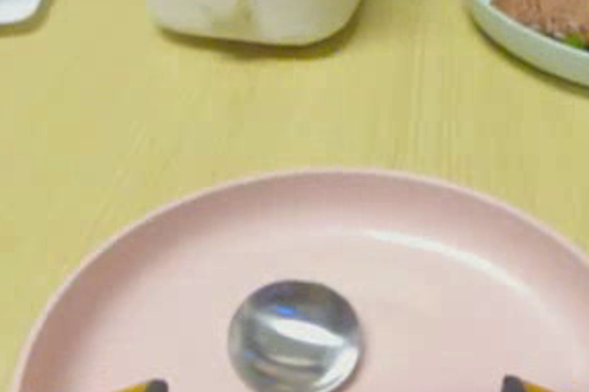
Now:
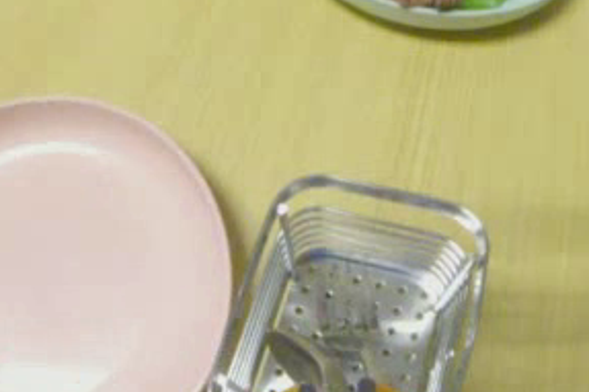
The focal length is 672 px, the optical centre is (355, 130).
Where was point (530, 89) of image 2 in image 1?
out of view
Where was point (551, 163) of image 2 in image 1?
out of view
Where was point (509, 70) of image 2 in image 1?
out of view
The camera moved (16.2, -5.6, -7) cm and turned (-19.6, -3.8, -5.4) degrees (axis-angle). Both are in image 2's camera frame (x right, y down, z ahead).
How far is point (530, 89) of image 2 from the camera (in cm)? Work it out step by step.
Same point in image 1: out of view, so can't triangulate
Estimated depth ≈ 38.6 cm
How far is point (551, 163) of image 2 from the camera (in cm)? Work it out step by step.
Same point in image 1: out of view, so can't triangulate
Estimated depth ≈ 35.8 cm
